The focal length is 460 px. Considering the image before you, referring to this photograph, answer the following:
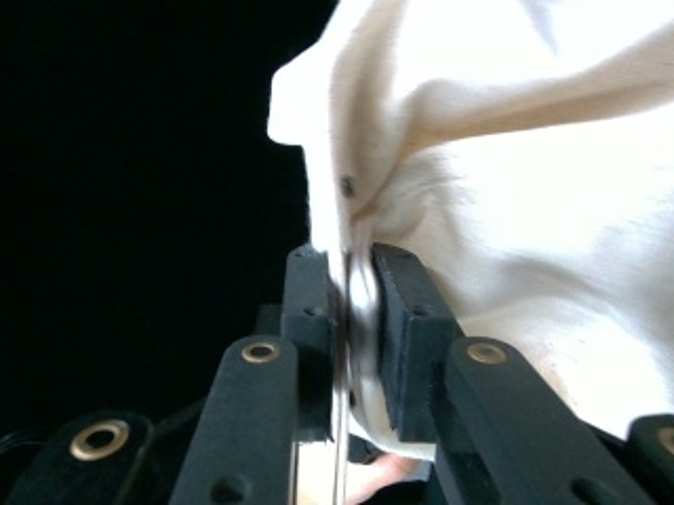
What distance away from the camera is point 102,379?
107.2 centimetres

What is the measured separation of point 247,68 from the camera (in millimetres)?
982

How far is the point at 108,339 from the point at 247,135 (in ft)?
1.92

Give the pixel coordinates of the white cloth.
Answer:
(582, 211)

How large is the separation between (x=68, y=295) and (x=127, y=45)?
55.5 cm

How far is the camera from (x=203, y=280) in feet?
3.69

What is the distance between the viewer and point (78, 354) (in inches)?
40.33

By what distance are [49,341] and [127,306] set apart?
0.588 ft

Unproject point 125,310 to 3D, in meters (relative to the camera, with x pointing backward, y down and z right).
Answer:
(-1.058, 0.138, -0.504)

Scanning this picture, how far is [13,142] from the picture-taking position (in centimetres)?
84.9

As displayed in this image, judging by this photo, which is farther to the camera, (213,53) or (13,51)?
(213,53)

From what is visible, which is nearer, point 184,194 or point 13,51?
point 13,51

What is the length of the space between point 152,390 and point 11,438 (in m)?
0.32

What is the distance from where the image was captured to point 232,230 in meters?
1.12

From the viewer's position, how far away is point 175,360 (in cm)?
116.0

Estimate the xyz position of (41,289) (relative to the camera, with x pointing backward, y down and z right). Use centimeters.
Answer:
(-94.4, 7.9, -63.8)

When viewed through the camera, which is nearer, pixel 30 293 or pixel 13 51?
pixel 13 51

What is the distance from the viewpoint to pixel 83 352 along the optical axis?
103.0 centimetres
